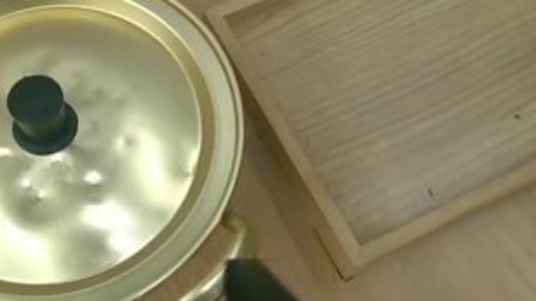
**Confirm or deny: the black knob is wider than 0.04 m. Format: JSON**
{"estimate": false}

